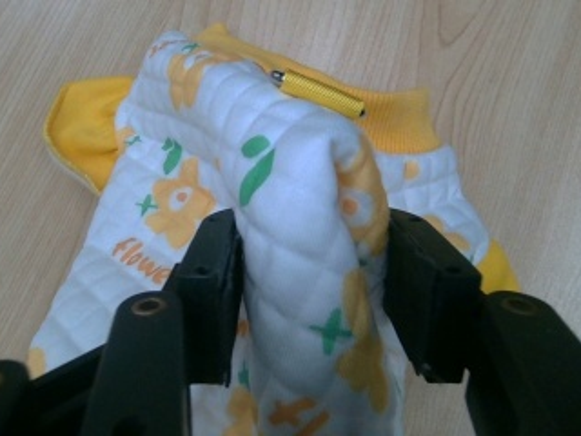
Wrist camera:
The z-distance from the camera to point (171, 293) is 7 cm.
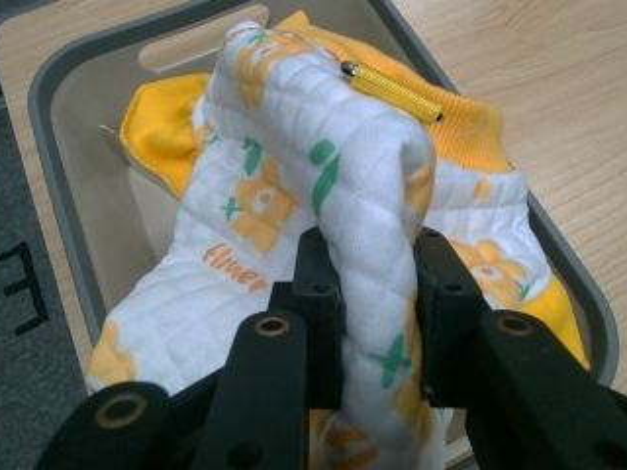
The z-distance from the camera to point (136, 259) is 25 cm.
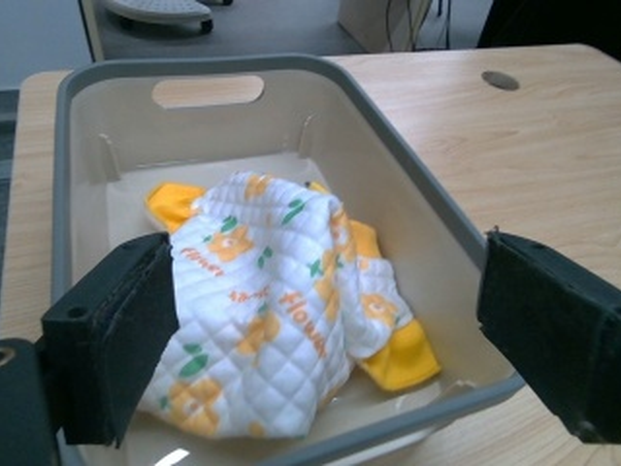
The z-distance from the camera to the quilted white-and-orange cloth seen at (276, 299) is 17 cm.
